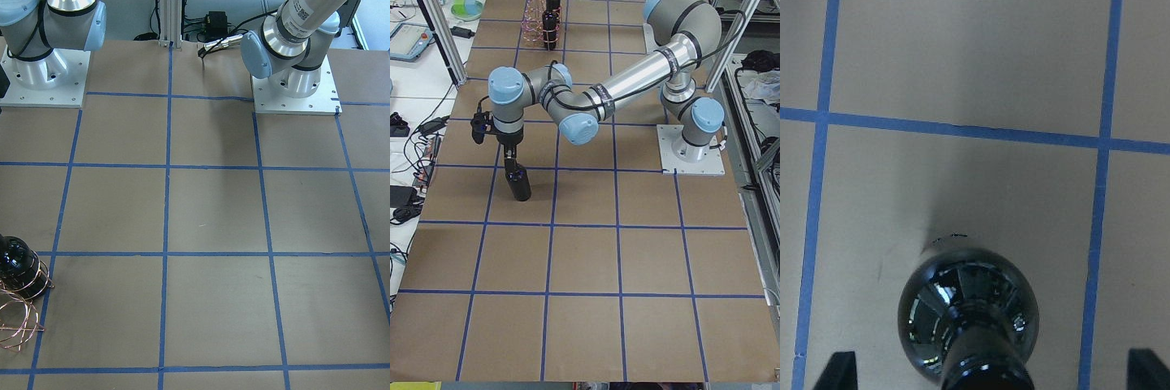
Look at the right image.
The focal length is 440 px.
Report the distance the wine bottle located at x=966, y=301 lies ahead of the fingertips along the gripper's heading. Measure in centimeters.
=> approx. 4cm
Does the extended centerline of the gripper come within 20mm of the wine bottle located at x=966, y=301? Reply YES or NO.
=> YES
